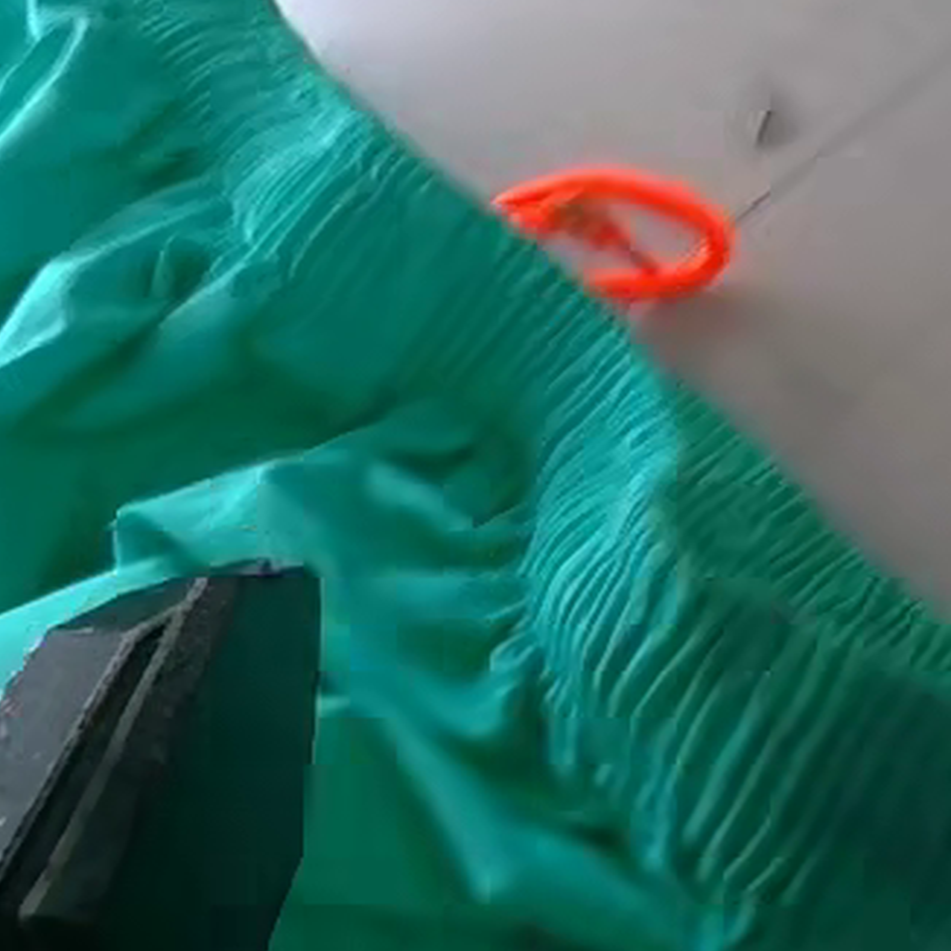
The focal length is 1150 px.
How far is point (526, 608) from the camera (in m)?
0.12
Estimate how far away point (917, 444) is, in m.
0.16
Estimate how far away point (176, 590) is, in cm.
8.4
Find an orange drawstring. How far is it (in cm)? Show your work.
Pixel: (619, 234)
Endpoints: (564, 171), (705, 289)
Size in pixels = √((705 − 564)² + (289 − 171)²) = 184 px
Actual size ≈ 3.0 cm
Depth = focal length × actual size / size in pixels = 1150 × 3.0 / 184 = 18.8 cm
